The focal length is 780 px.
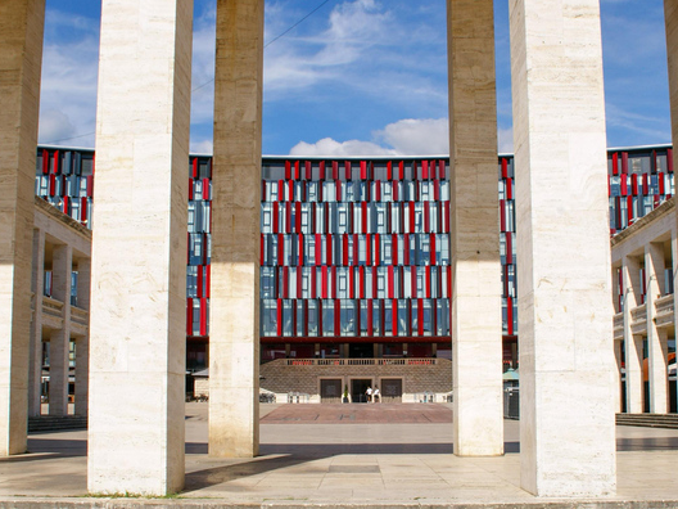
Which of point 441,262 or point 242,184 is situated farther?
point 441,262

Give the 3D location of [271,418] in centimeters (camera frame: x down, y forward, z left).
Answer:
(729, 3476, 300)

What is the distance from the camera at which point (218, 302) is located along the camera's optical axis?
14507 mm

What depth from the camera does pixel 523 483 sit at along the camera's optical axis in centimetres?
909

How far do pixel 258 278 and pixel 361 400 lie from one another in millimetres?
61476

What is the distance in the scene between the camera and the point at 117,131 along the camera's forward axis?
9.41m

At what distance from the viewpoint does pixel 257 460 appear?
44.3 feet

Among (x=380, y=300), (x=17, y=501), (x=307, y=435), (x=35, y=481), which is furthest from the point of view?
(x=380, y=300)

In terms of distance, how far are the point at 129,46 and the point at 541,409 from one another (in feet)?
21.1

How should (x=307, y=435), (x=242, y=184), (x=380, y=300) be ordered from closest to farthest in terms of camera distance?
(x=242, y=184), (x=307, y=435), (x=380, y=300)

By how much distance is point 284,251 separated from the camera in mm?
79255

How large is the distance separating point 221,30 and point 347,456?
27.9ft

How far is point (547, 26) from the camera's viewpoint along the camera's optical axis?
9.05 m

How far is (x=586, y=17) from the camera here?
9063mm

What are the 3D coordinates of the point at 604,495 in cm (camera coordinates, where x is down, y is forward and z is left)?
(260, 833, -287)

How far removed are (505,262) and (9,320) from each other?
65.1m

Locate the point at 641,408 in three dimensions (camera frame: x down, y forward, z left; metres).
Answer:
(7.42, 37.23, -14.62)

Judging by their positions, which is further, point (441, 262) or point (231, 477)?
point (441, 262)

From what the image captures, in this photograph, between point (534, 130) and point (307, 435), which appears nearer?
point (534, 130)

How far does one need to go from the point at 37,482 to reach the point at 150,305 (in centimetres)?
298

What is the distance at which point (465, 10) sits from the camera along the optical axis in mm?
15164

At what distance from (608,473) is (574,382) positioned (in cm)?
104

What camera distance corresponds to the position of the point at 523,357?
9.07m
